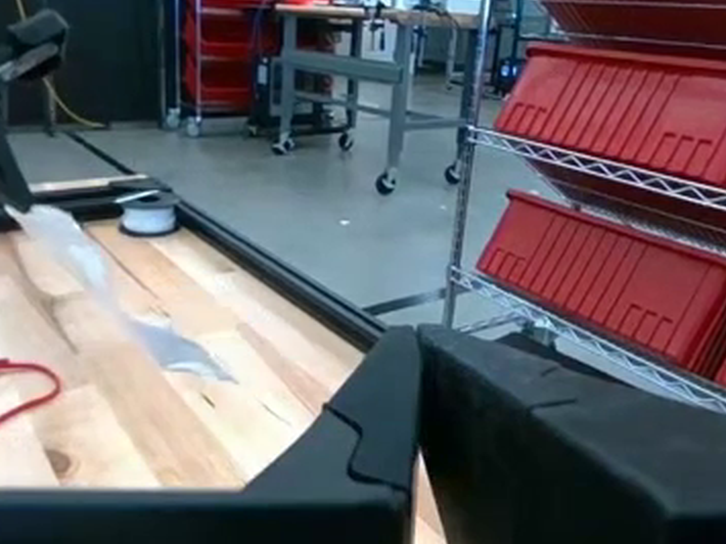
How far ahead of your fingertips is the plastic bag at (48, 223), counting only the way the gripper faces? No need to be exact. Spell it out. Twenty-nine centimetres.
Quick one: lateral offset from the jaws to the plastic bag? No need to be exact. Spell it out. Left by twenty centimetres.
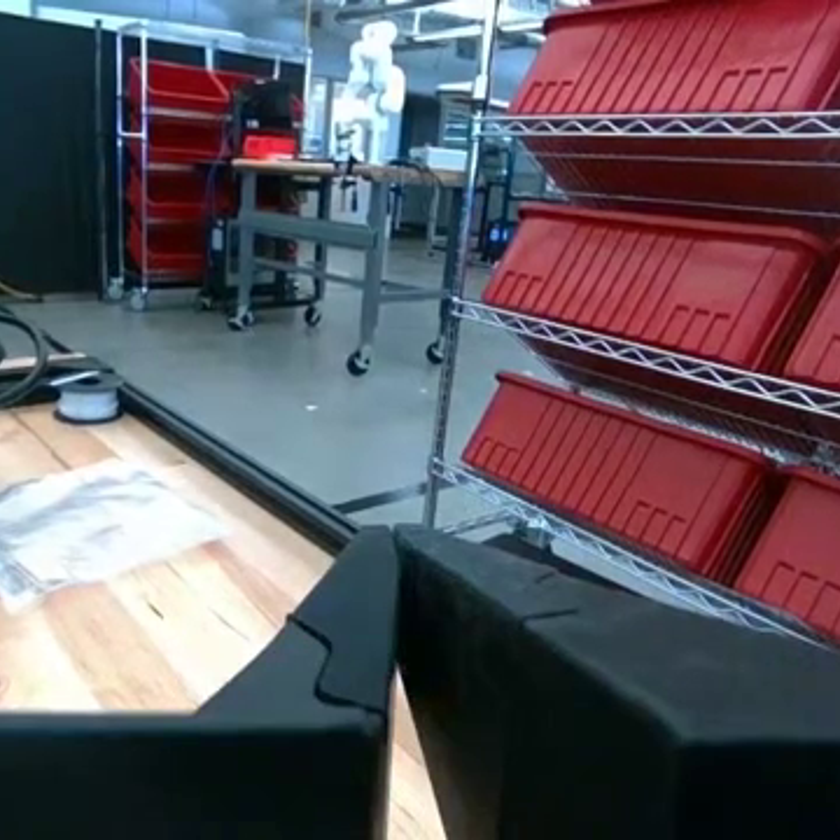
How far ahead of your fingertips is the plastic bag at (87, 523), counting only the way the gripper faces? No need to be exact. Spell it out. Thirty-seven centimetres.
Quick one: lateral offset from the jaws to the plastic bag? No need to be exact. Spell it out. Left by seventeen centimetres.
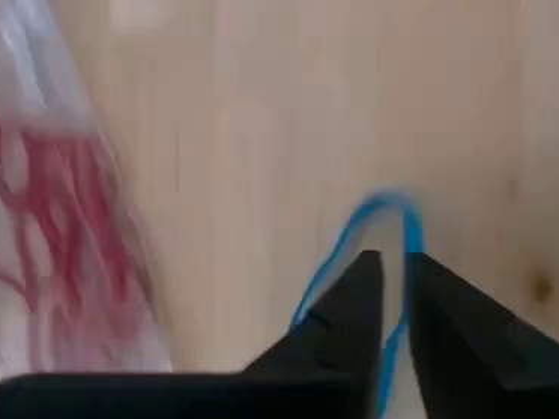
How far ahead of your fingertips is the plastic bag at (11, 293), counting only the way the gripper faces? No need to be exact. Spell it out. Six centimetres.
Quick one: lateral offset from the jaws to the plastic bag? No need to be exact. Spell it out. Left by fourteen centimetres.
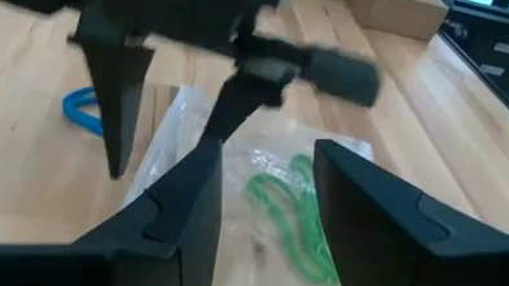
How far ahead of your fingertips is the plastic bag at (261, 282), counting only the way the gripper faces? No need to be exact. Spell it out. Seven centimetres.
